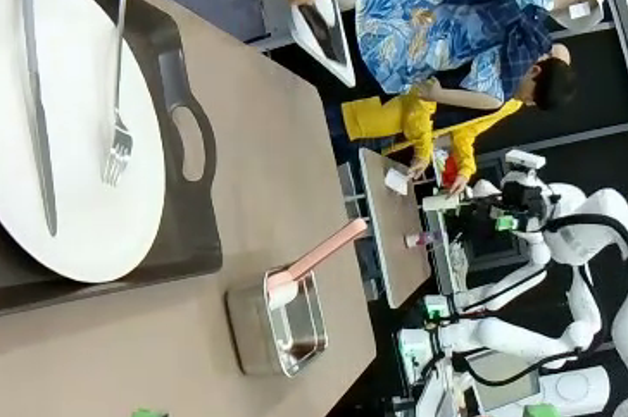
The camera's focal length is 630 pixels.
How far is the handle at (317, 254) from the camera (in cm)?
73.4
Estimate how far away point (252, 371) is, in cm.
68.8
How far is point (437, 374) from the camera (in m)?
2.558
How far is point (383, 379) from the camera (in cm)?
225.0
